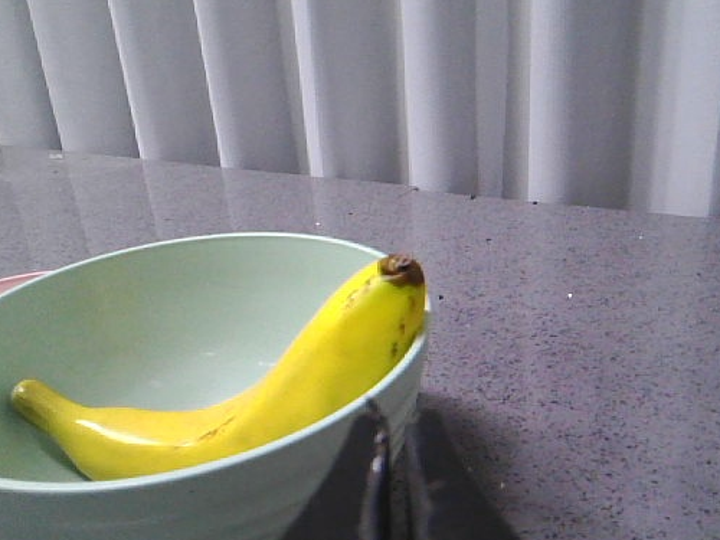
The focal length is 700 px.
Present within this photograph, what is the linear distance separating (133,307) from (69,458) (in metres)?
0.09

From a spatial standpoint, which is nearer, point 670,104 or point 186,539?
point 186,539

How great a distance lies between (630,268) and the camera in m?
0.52

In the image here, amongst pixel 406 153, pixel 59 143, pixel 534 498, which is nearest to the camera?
pixel 534 498

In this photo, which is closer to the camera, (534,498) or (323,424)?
(323,424)

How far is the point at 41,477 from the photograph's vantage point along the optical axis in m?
0.29

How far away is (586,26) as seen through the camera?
0.61 metres

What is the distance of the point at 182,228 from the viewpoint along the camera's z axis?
703 mm

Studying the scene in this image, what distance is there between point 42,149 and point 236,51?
444 mm

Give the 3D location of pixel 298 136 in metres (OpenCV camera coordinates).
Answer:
(-0.073, -0.160, 0.845)

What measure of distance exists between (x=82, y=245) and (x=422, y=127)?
1.164 feet

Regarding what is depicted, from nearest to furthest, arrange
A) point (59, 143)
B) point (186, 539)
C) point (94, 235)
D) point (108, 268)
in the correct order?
1. point (186, 539)
2. point (108, 268)
3. point (94, 235)
4. point (59, 143)

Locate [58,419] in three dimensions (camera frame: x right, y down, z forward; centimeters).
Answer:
(-12.3, 6.1, 29.4)

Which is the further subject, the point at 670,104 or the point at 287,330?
the point at 670,104

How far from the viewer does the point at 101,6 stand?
3.044 feet

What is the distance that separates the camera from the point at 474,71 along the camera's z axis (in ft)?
2.28

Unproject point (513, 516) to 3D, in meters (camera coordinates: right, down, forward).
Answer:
(0.066, 0.105, 0.300)

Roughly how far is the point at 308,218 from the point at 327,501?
2.031 ft

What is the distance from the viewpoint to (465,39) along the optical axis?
68.5cm

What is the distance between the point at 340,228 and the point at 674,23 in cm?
33.4

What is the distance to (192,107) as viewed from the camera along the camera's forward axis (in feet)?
3.01

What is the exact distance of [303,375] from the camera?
0.850 ft

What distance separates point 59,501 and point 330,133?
66.1cm
